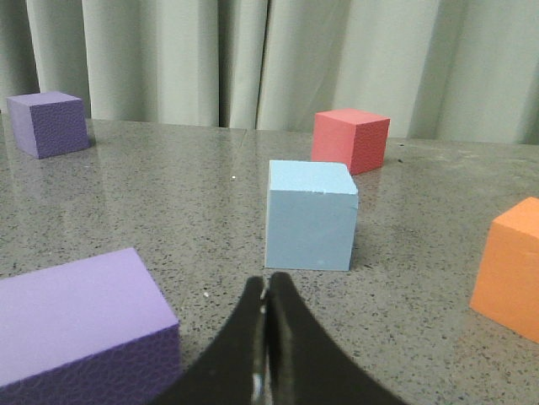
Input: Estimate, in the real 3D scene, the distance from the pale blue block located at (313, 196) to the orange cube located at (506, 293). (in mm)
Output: 125 mm.
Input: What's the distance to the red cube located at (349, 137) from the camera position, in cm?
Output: 45.2 cm.
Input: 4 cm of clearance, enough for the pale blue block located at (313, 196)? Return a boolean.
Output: False
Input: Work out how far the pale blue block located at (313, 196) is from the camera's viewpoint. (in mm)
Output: 270 mm.
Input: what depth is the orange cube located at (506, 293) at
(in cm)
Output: 24.2 cm.
